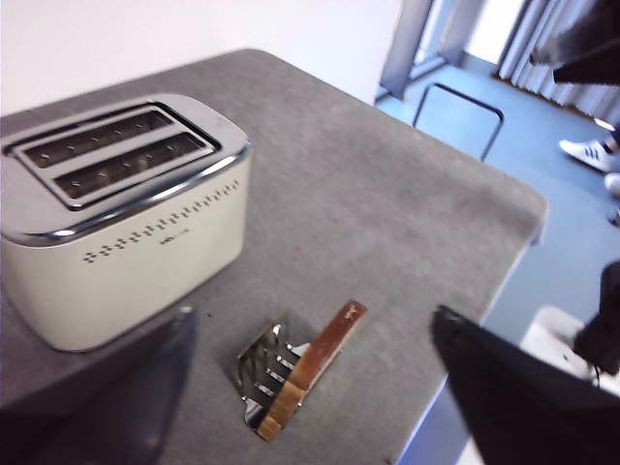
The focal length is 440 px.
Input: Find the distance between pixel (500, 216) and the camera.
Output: Its depth is about 0.756 m.
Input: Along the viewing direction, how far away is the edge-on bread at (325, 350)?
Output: 0.352 m.
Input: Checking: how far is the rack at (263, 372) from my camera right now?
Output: Maybe 0.477 m.
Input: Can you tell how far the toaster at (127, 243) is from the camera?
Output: Roughly 0.386 m.
